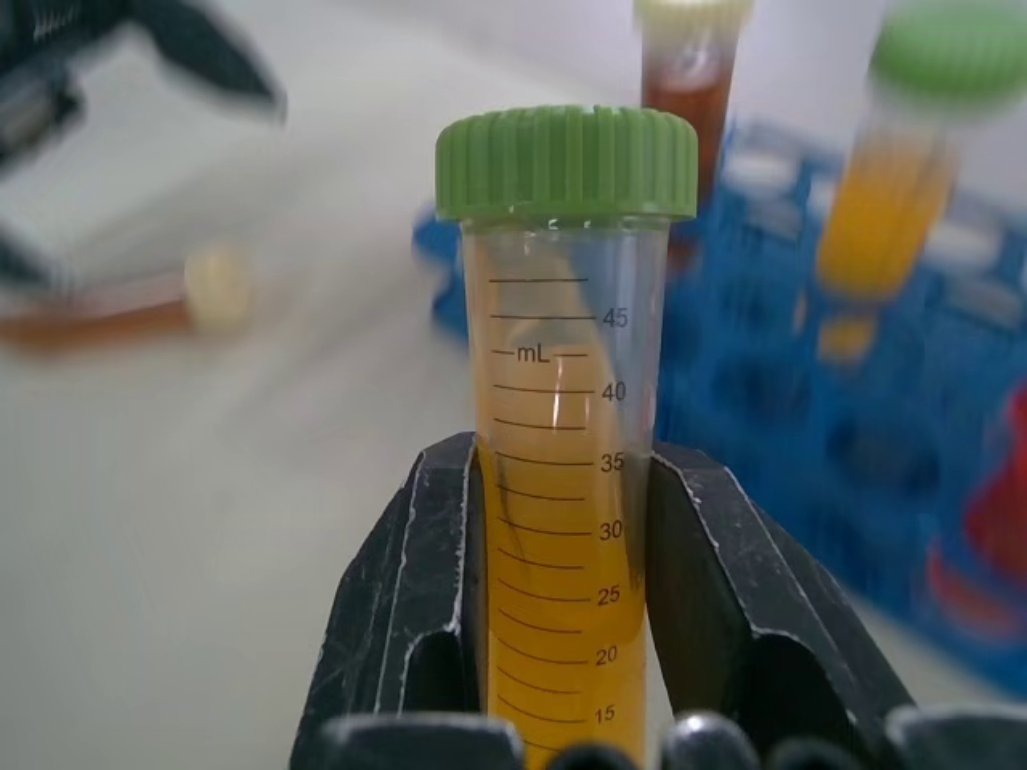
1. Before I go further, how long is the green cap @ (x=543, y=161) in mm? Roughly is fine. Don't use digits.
Thirty-two millimetres.
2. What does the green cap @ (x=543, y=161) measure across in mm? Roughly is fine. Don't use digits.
Twelve millimetres.
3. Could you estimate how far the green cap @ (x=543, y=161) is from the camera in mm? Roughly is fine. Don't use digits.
Seventy-one millimetres.
